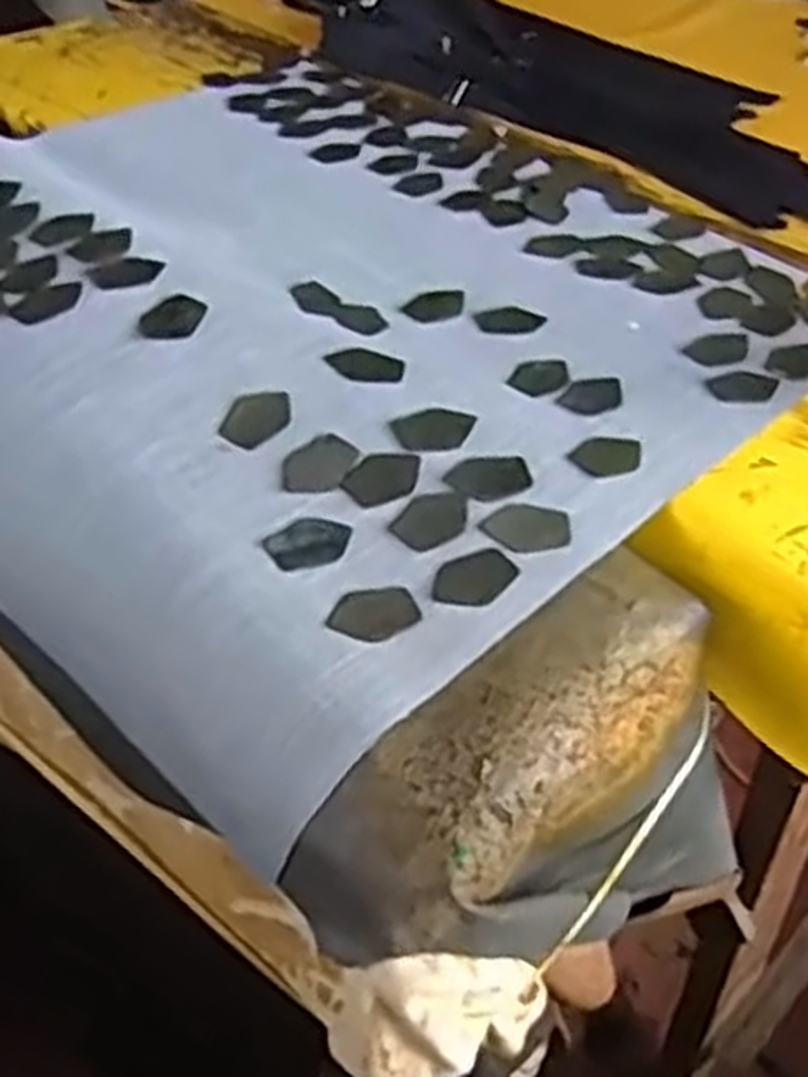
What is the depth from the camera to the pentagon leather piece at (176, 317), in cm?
86.3
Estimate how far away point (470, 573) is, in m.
0.732
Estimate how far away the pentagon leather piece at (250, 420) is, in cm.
80.7
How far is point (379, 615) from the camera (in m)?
0.709
